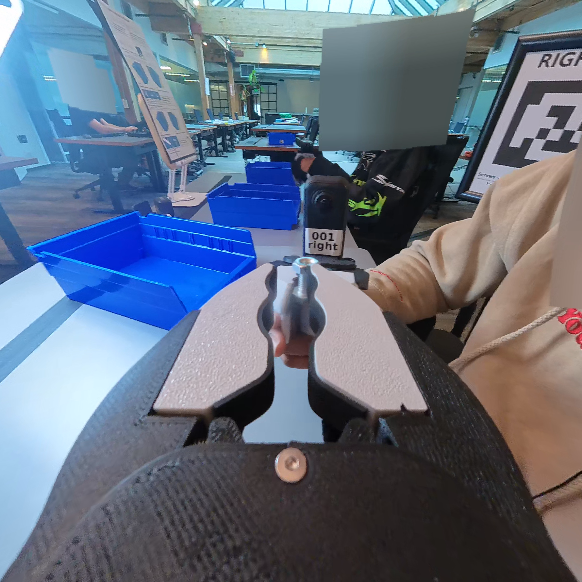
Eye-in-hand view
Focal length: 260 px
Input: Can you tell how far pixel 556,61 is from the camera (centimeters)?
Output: 47.3 cm
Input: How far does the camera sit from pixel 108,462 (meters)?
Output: 0.054 m
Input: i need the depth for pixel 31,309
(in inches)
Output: 17.6 in
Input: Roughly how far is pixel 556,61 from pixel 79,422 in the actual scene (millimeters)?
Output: 936 mm
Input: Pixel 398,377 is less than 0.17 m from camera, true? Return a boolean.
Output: true
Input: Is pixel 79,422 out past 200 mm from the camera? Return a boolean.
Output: true
